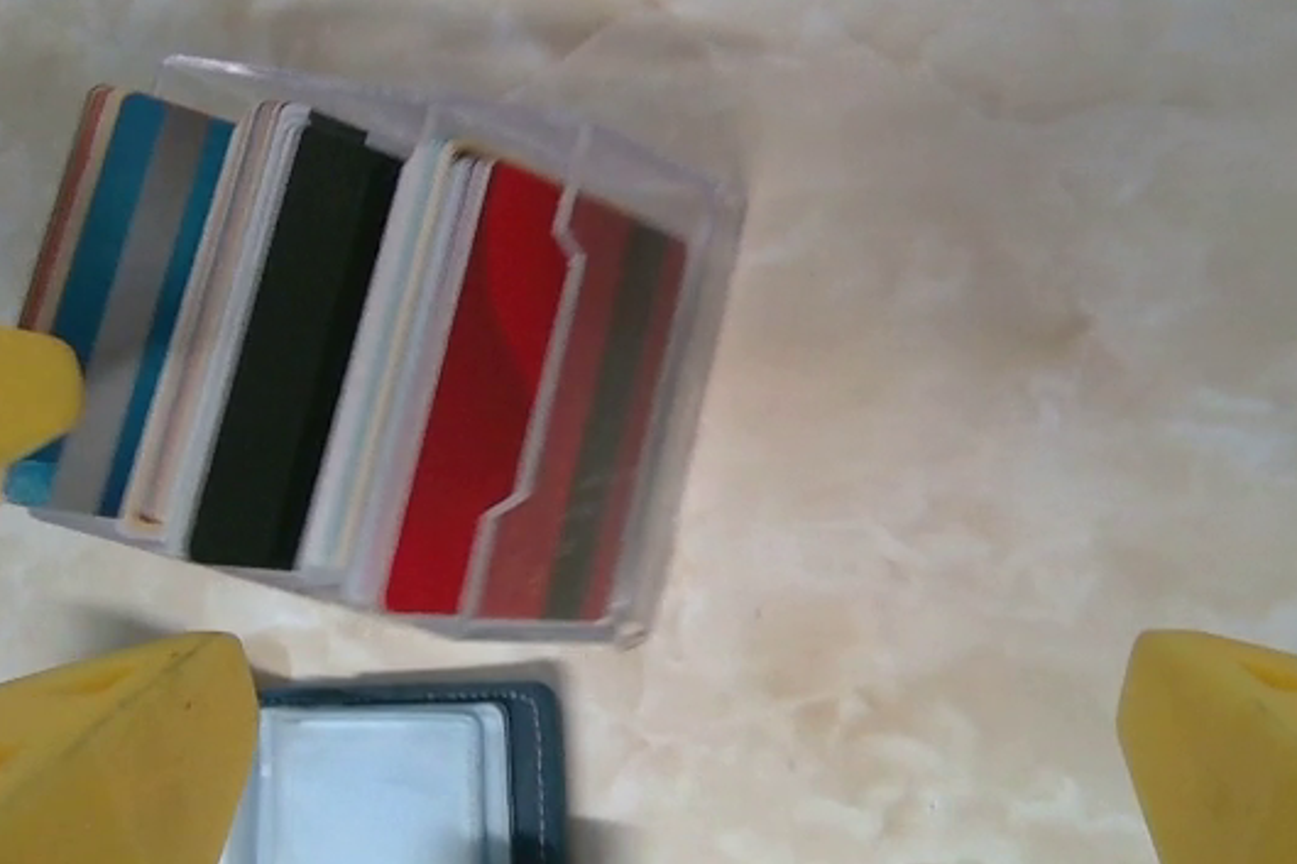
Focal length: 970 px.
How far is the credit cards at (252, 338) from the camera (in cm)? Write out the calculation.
Real span ~ 12.6 cm
Endpoints: (27, 298), (663, 412)
Span in the image = sqrt((663 - 27)**2 + (412 - 298)**2) = 646 px
Distance from the camera = focal length * real span / span in the image = 970 * 12.6 / 646 = 18.9 cm
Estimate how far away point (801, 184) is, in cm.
22.0
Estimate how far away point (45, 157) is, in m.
0.317
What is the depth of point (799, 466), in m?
0.207
